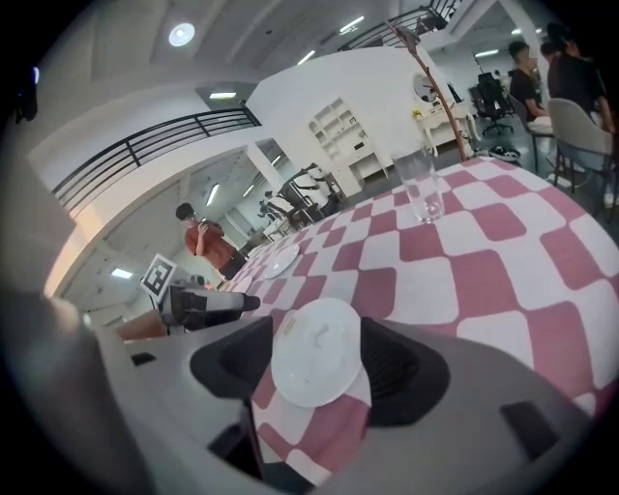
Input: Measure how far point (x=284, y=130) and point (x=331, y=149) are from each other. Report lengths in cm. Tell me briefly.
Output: Looks like 129.5 cm.
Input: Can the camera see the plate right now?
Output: Yes
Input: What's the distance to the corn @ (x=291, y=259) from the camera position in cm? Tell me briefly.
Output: I can't see the corn here.
